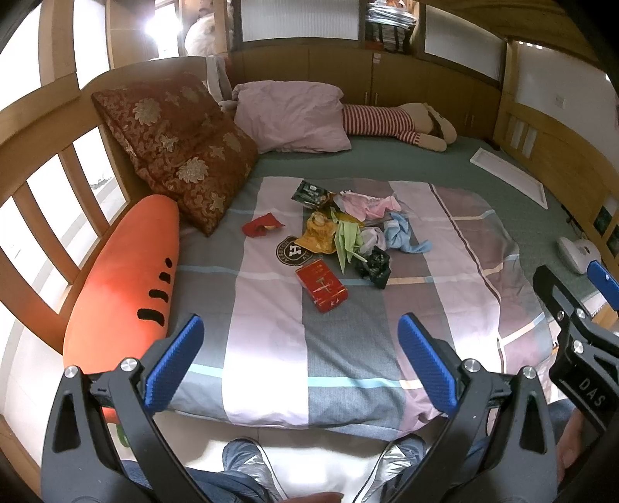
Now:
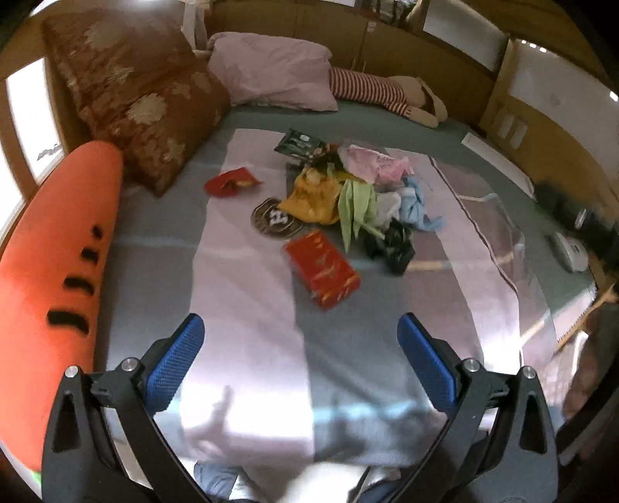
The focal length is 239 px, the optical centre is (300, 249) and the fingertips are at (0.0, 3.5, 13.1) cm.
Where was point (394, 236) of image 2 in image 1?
[375, 260]
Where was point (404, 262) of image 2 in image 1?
[384, 279]
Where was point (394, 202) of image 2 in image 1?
[371, 236]
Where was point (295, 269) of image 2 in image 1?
[303, 286]
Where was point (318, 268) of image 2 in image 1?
[318, 285]
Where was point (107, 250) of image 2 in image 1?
[174, 274]
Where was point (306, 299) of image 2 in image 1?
[310, 305]
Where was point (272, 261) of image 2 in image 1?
[289, 281]
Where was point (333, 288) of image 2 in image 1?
[327, 298]
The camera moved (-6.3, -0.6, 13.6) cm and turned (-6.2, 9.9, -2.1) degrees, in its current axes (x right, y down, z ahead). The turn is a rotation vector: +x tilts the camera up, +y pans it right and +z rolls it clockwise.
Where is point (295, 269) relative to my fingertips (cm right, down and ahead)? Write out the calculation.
In image 1: (303, 286)
Lens distortion: small
With the camera's turn undone = (303, 286) rotated by (6.2, -9.9, 2.1) degrees = (261, 259)
Disparity in x = 261 - 295 = -34 px
Pixels from centre = 261 - 300 = -39 px
Depth = (focal length * move right - pixels from centre * move ahead) / disparity = (239 * (-6.3) - (-39) * 13.6) / (-34) = (-1505.7 - (-530.4)) / (-34) = -975.3 / (-34) = 28.7 cm
Right of the camera = (x - centre x) * depth / focal length = (295 - 300) * 28.7 / 239 = -0.6 cm
Down from the camera = (y - centre y) * depth / focal length = (269 - 249) * 28.7 / 239 = 2.4 cm
Offset = (right, down, depth) - fingertips = (-0.6, 2.4, 28.7) - (0.0, 3.5, 13.1) = (-0.6, -1.1, 15.6) cm
Between the fingers? no
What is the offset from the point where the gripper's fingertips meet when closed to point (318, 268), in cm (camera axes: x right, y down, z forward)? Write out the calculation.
In image 1: (318, 285)
Lens distortion: small
With the camera's turn undone = (318, 285) rotated by (6.2, -9.9, 2.1) degrees = (276, 259)
Disparity in x = 276 - 318 = -42 px
Pixels from centre = 276 - 300 = -24 px
Depth = (focal length * move right - pixels from centre * move ahead) / disparity = (239 * (-6.3) - (-24) * 13.6) / (-42) = (-1505.7 - (-326.4)) / (-42) = -1179.3 / (-42) = 28.1 cm
Right of the camera = (x - centre x) * depth / focal length = (318 - 300) * 28.1 / 239 = 2.1 cm
Down from the camera = (y - centre y) * depth / focal length = (268 - 249) * 28.1 / 239 = 2.2 cm
Offset = (right, down, depth) - fingertips = (2.1, 2.2, 28.1) - (0.0, 3.5, 13.1) = (2.1, -1.3, 15.0) cm
Between the fingers? no
